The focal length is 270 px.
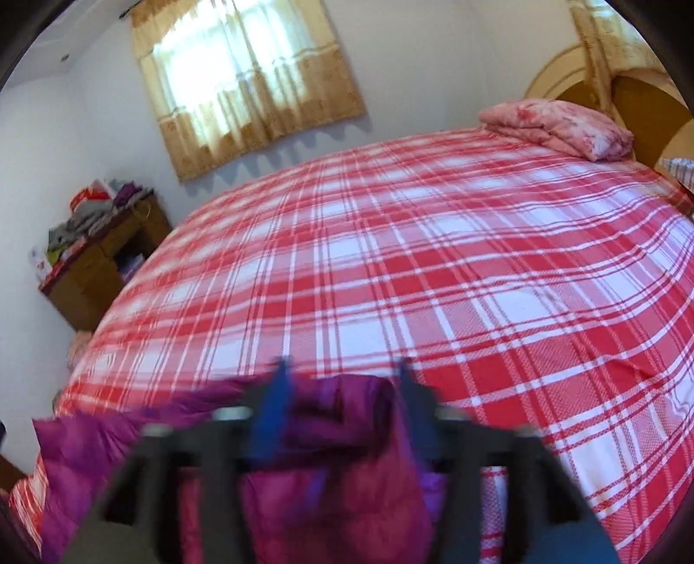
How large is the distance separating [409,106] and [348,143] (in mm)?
539

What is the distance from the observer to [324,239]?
0.441 metres

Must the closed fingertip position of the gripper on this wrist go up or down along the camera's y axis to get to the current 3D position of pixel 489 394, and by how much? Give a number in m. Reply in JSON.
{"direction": "down", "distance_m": 0.042}

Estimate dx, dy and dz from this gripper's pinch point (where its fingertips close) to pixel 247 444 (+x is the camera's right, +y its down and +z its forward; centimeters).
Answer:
(-2.8, 0.6, -6.4)

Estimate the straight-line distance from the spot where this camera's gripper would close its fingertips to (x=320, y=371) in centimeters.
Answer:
13.0

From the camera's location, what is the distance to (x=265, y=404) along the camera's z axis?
7.9 centimetres

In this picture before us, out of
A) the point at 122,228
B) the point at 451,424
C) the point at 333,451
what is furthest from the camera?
the point at 122,228

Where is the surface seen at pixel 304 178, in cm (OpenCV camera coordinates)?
(-11.3, -39.1, 81.2)

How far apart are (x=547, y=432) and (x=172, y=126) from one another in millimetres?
2335

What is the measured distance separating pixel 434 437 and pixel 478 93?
7.474ft

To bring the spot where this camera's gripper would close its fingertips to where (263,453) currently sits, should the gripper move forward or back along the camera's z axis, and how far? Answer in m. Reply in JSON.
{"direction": "back", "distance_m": 0.067}

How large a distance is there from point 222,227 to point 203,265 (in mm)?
214

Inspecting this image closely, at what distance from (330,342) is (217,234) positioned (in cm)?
53.9

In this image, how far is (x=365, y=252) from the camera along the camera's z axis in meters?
0.377

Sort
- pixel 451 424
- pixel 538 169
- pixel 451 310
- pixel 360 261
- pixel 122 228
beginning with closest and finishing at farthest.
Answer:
pixel 451 424
pixel 451 310
pixel 360 261
pixel 538 169
pixel 122 228

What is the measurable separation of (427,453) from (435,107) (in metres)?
2.115

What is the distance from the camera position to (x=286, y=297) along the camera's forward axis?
352mm

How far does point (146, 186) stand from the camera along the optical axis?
170.5cm

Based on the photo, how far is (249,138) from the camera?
155.9cm

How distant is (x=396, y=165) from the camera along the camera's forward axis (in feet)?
2.196

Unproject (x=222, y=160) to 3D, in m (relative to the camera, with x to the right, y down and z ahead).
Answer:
(-0.857, -1.006, 1.644)

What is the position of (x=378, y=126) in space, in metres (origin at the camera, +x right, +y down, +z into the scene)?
(0.277, -1.213, 1.604)

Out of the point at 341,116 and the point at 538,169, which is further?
the point at 341,116

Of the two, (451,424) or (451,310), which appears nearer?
(451,424)

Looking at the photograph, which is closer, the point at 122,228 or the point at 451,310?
the point at 451,310

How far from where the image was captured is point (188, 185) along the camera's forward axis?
5.839ft

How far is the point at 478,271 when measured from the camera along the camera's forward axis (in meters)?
0.281
